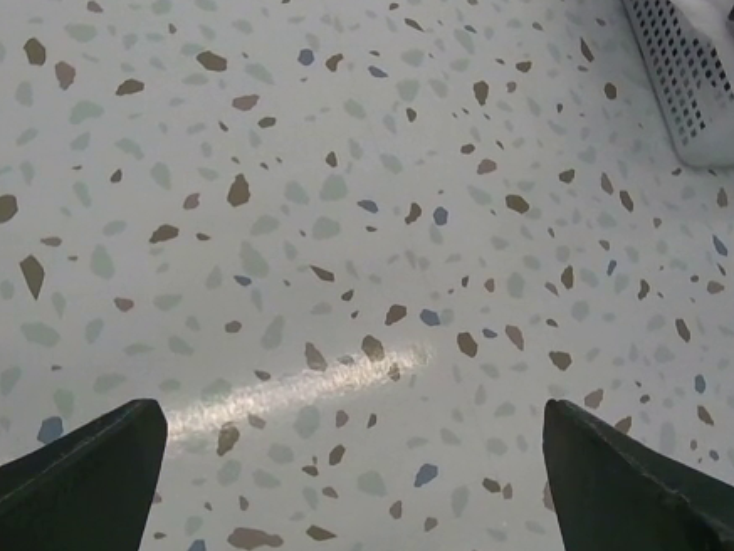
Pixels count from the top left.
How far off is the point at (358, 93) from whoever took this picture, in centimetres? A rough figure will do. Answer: The point at (358, 93) sits about 51 centimetres away.
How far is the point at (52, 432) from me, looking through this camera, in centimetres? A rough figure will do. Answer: The depth is 36 centimetres.
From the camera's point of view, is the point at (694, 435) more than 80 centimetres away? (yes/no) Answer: No
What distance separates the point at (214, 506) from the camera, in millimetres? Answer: It's roughly 371 millimetres from the lens.
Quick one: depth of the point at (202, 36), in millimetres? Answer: It's roughly 479 millimetres from the lens.
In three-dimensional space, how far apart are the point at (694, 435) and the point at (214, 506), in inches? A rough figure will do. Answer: They're about 14 inches apart.
